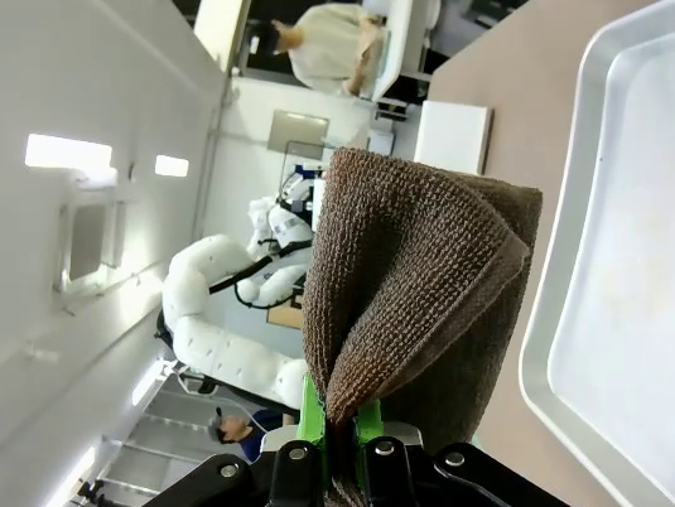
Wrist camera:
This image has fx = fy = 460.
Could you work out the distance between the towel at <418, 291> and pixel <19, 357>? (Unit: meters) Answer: 2.9
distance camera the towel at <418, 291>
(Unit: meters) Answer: 0.1
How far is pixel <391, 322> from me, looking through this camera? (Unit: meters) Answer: 0.1
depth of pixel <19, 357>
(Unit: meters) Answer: 2.2
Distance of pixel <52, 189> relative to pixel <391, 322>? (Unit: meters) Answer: 2.8
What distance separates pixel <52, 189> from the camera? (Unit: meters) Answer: 2.4
